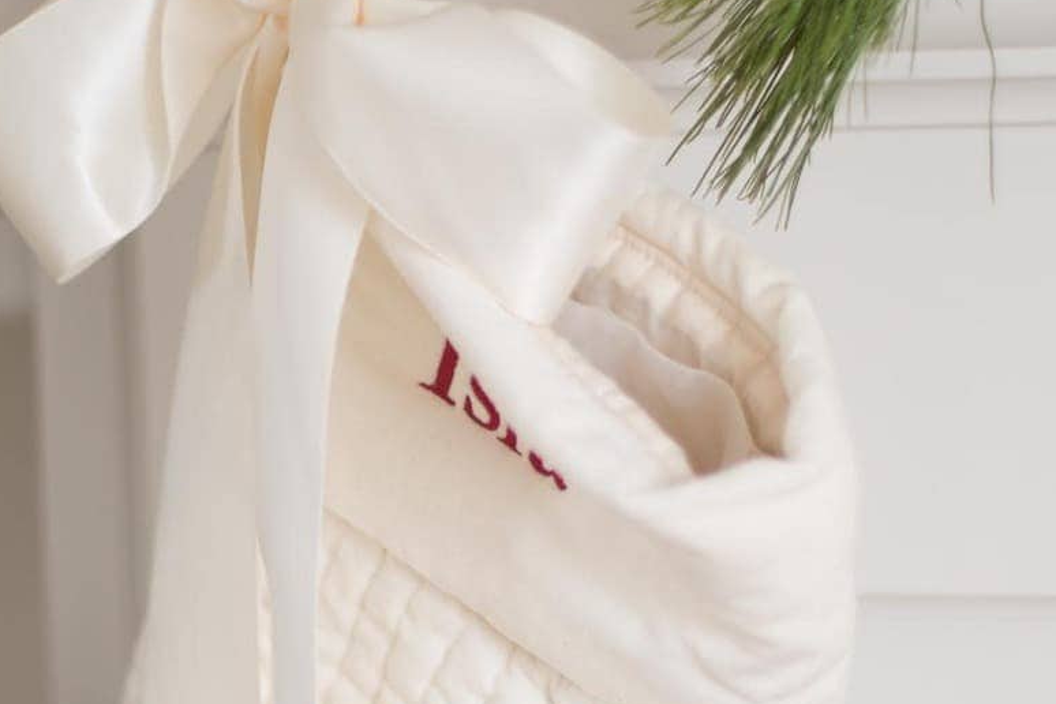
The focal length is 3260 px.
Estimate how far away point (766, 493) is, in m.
0.771
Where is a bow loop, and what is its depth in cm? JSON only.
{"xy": [478, 135], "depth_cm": 79.1}
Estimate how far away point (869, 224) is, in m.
0.922
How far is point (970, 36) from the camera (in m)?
0.884
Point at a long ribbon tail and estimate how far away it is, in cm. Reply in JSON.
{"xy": [284, 520], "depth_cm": 82.0}
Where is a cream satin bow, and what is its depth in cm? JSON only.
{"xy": [250, 479], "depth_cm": 87.7}
